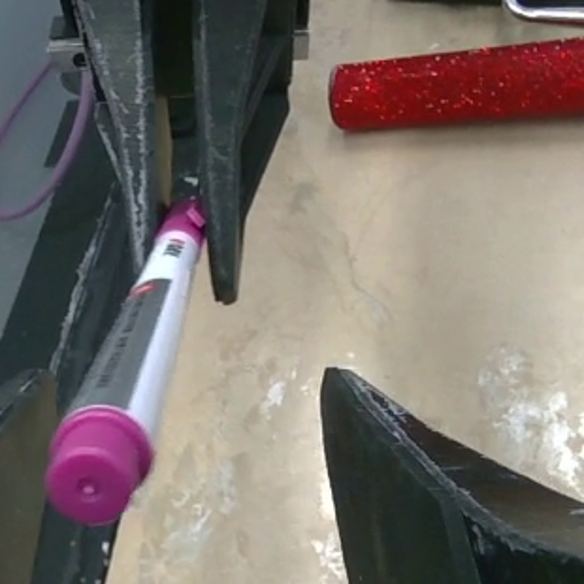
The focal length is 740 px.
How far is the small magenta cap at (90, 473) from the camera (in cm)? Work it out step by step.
Physical size ≈ 1.2 cm
Edges: (69, 517), (122, 411)
Size in pixels = sqrt((122 - 69)^2 + (517 - 411)^2) = 119 px
Depth = focal length * physical size / size in pixels = 740 * 1.2 / 119 = 7.5 cm
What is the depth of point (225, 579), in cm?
34.9
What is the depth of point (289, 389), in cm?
38.8
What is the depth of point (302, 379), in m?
0.387
